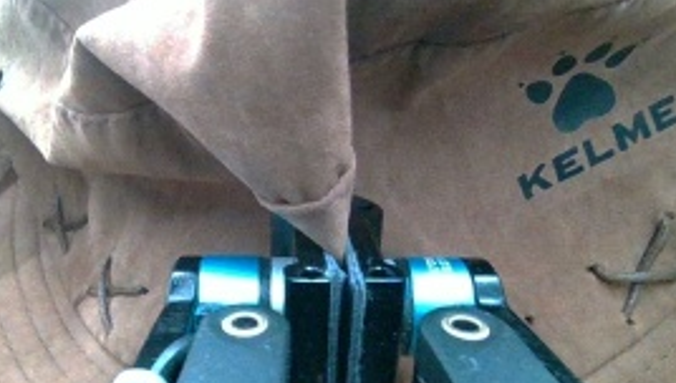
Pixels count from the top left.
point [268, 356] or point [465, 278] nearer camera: Point [268, 356].
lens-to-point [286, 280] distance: 0.087 m.
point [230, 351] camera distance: 0.069 m.
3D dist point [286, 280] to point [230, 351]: 0.020 m.
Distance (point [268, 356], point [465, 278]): 0.037 m.
